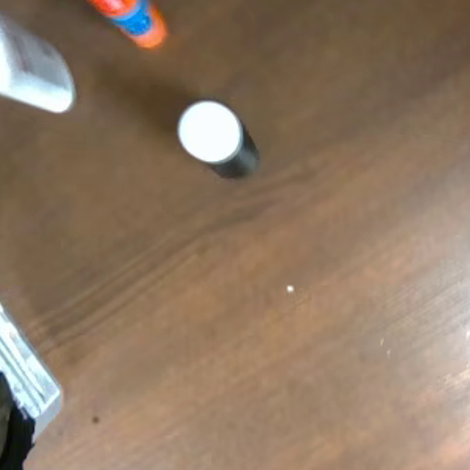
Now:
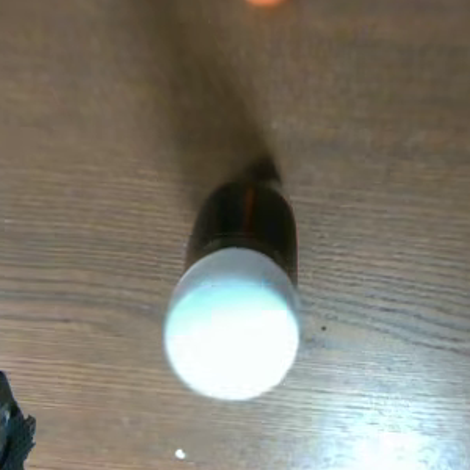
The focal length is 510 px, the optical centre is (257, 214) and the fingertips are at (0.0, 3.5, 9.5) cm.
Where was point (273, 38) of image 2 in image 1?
[173, 56]
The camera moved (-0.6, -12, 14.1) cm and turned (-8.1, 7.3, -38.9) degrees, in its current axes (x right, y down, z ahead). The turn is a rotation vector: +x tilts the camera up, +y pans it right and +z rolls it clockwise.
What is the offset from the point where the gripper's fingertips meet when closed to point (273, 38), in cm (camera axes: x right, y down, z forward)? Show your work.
In image 1: (173, 56)
Lens distortion: small
Without the rotation = (173, 56) rotated by (8.1, -7.3, 38.9) degrees = (256, -67)
Shift in y = -67 − 38 = -105 px
Pixels from centre = -67 − 214 = -281 px
Depth = (focal length × move down − pixels from centre × move ahead) / shift = (510 × (-12) − (-281) × 14.1) / (-105) = (-6120 − (-3962.1)) / (-105) = -2157.9 / (-105) = 20.6 cm
Right of the camera = (x − centre x) × depth / focal length = (273 − 257) × 20.6 / 510 = 0.6 cm
Down from the camera = (y − centre y) × depth / focal length = (38 − 214) × 20.6 / 510 = -7.1 cm
From the fingertips = (right, down, depth) − fingertips = (0.6, -7.1, 20.6) − (0.0, 3.5, 9.5) = (0.6, -10.6, 11.1) cm
Would closing now pinch that exact spot? no
